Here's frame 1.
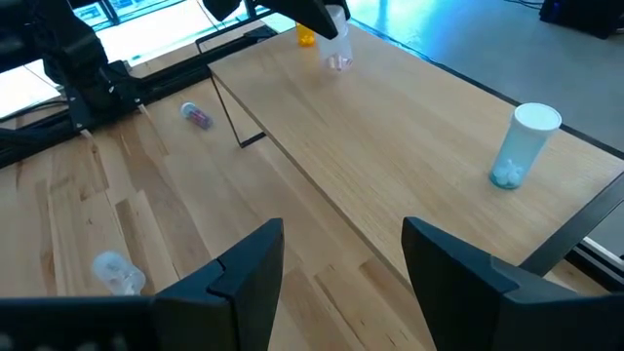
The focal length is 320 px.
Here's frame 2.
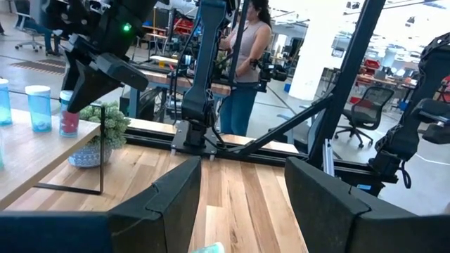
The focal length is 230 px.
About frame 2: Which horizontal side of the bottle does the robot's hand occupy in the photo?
Right.
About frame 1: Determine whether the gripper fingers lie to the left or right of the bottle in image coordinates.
Right.
